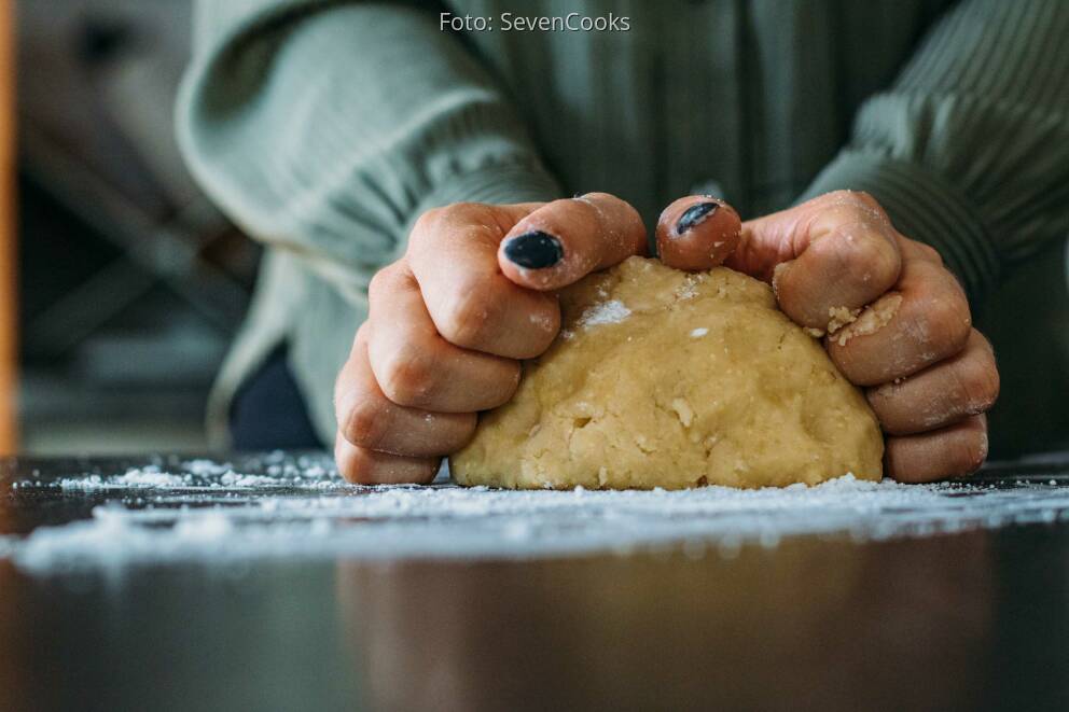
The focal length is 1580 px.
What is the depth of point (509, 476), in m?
0.68
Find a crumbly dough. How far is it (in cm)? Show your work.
Position in the image: (674, 393)
Edge pixels: (483, 416), (858, 390)
Span in the image = sqrt((858 - 483)**2 + (416 - 390)**2) = 376 px
Actual span ~ 16.0 cm
Depth = focal length * actual span / span in the image = 1580 * 16.0 / 376 = 67.2 cm
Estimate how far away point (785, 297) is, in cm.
68.8
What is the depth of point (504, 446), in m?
0.68
